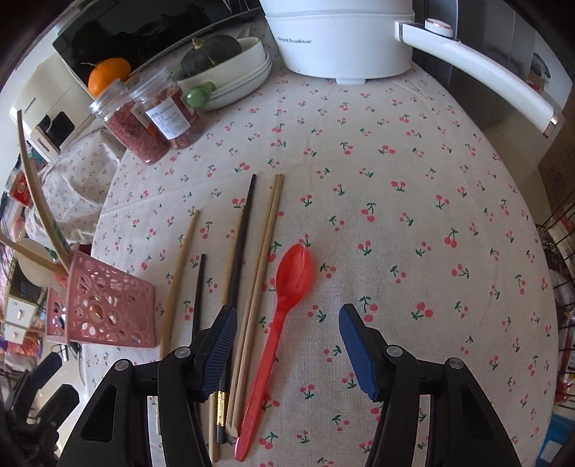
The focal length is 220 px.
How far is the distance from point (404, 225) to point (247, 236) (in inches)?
5.17

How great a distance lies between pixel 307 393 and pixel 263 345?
0.158 ft

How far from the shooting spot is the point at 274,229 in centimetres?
18.4

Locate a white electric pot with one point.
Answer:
(341, 36)

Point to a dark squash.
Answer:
(211, 52)

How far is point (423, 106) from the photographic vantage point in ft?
0.646

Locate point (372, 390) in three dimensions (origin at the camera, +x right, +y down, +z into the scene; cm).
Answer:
(3.0, 4.9, 6.4)

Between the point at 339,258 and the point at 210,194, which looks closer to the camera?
the point at 339,258

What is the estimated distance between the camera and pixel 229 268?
0.582ft

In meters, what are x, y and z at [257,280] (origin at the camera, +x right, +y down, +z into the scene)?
(-0.025, 0.021, 0.168)

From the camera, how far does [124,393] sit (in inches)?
1.86

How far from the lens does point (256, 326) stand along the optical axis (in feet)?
0.521

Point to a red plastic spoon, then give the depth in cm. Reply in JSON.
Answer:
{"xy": [284, 309], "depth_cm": 15.6}

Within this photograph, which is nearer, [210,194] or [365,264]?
[365,264]

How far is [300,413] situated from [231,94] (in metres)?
0.365

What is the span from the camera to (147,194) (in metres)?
0.245

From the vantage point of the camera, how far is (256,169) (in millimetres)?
213

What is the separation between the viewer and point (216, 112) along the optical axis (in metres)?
0.274

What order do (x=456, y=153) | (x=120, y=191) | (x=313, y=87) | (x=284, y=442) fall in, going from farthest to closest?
(x=120, y=191)
(x=313, y=87)
(x=456, y=153)
(x=284, y=442)

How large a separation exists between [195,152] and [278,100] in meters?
0.132
